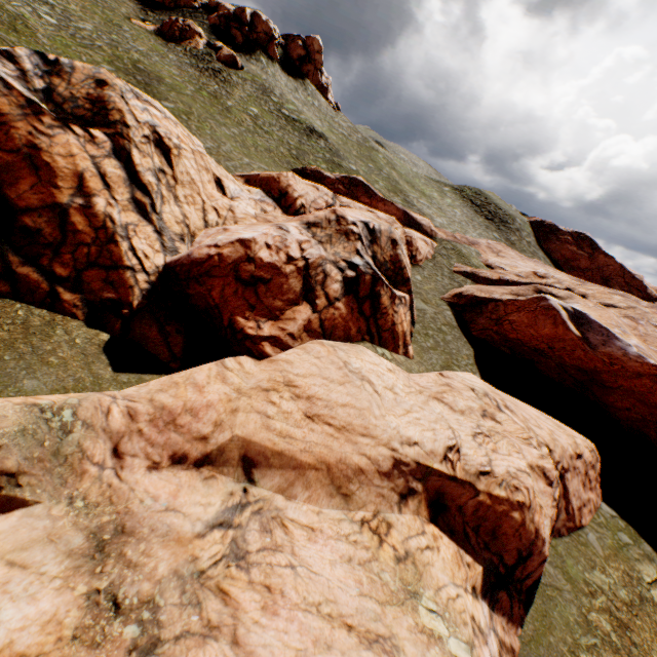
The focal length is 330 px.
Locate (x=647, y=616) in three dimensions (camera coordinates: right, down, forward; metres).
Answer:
(14.19, 12.82, 14.62)

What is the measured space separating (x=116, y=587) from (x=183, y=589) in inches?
53.1

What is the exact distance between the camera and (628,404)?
24.2 meters

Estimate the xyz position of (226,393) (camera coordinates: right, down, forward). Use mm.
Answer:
(-3678, 2347, 11828)

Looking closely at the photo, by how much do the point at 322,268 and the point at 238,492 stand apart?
10.6m

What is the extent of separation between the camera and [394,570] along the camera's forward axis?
9141 mm

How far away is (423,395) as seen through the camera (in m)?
15.4

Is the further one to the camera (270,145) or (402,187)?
(402,187)

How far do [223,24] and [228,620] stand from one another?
2760 inches

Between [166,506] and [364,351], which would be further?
[364,351]

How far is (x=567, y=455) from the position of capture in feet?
55.8

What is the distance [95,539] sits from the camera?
313 inches

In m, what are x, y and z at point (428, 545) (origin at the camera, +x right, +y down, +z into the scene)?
(3.18, 6.89, 10.42)

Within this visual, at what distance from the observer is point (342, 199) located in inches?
1187

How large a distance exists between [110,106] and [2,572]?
58.6ft

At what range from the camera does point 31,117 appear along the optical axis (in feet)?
42.0

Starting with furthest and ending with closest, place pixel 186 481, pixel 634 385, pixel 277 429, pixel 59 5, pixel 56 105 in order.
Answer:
pixel 59 5
pixel 634 385
pixel 56 105
pixel 277 429
pixel 186 481

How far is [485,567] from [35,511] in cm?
1320

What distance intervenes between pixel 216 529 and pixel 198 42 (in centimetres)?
6094

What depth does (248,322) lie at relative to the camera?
14.6m

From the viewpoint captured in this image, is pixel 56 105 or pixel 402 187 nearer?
pixel 56 105

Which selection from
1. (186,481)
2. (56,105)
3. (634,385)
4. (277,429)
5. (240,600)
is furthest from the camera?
(634,385)

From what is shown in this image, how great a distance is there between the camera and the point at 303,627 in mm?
6703
